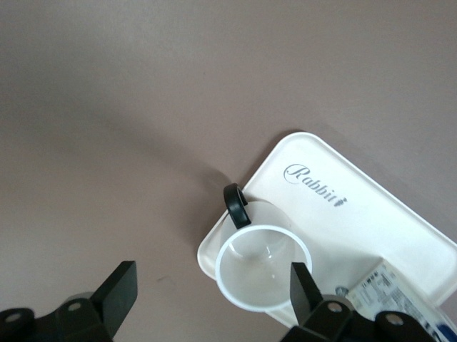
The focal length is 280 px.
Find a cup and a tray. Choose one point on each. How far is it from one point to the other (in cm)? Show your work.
Cup: pixel (260, 246), depth: about 35.5 cm
Tray: pixel (353, 224), depth: about 35.3 cm
Offset across the image: about 12.1 cm
Depth offset = 35.5 - 35.3 = 0.2 cm
Total distance = sqrt(offset across the image^2 + depth offset^2) = sqrt(12.1^2 + 0.2^2) = 12.1 cm
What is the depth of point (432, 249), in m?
0.360
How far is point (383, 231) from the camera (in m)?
0.355
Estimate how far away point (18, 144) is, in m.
0.331
